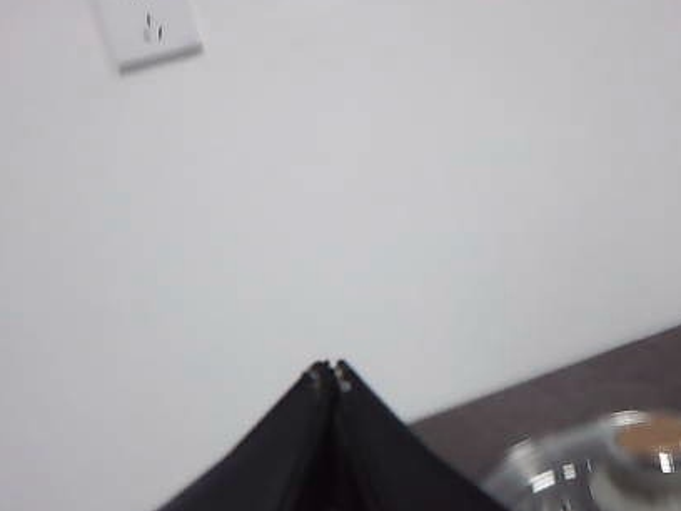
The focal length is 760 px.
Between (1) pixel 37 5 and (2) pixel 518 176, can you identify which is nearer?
(1) pixel 37 5

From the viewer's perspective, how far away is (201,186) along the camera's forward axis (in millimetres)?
792

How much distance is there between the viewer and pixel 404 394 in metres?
0.902

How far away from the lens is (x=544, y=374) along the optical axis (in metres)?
0.912

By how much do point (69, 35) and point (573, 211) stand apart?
589 millimetres

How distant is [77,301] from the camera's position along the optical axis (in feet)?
2.572

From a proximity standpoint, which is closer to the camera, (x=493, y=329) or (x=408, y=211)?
(x=408, y=211)

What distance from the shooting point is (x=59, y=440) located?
807mm

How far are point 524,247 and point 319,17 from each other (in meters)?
0.357

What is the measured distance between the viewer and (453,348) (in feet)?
2.966

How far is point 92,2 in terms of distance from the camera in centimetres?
73.0

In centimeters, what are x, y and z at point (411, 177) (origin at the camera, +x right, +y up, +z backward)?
(7.9, 8.7, -84.6)

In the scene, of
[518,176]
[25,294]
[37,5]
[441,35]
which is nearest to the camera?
[37,5]

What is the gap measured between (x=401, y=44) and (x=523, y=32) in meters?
0.142

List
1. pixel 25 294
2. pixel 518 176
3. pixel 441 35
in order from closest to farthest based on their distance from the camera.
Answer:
pixel 25 294 → pixel 441 35 → pixel 518 176

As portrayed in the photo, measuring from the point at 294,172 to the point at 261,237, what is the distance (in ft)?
0.260

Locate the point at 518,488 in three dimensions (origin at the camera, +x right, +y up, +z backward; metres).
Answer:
(0.107, -0.140, -0.464)

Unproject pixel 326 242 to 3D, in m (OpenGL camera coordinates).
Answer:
(-0.016, 0.014, -0.838)

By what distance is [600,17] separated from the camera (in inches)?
33.82

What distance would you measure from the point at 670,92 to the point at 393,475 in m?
0.919

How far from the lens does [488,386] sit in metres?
0.926

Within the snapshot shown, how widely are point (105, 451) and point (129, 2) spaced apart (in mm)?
471

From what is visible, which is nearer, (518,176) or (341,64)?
(341,64)
